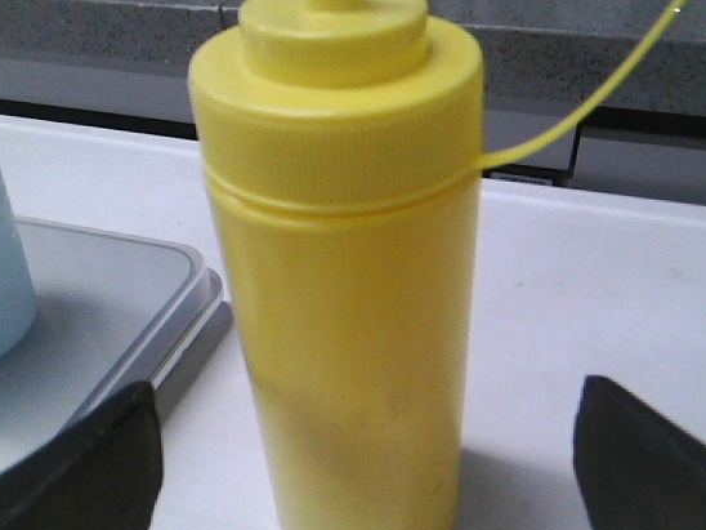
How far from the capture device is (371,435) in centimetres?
16.2

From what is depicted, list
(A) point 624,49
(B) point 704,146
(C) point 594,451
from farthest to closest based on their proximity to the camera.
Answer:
1. (B) point 704,146
2. (A) point 624,49
3. (C) point 594,451

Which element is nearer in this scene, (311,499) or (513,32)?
(311,499)

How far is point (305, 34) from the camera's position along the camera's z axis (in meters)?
0.115

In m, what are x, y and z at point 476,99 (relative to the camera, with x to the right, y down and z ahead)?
(0.025, -0.033, 0.128)

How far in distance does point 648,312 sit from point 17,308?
0.887ft

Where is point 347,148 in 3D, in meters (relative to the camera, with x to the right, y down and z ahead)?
(-0.001, -0.021, 0.114)

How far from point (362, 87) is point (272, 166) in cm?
2.2

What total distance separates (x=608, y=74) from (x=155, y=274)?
25.2cm

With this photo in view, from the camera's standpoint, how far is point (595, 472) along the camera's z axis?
107 millimetres

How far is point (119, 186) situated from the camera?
42.0 centimetres

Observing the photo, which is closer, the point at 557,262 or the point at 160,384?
the point at 160,384

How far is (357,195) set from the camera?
0.392ft

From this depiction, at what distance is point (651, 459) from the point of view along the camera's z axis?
8.9cm

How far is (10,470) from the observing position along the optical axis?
8.5 centimetres

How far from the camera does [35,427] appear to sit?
22.1 centimetres

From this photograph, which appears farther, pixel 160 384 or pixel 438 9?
pixel 438 9

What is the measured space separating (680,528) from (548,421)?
177 millimetres

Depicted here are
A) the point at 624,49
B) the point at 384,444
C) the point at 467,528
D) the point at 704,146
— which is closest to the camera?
the point at 384,444

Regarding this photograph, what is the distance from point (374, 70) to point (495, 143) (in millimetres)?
299

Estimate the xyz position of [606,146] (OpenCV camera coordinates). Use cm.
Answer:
(15.0, -7.0, 37.5)

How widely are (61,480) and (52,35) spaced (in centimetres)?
44.8

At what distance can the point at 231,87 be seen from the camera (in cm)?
12.0
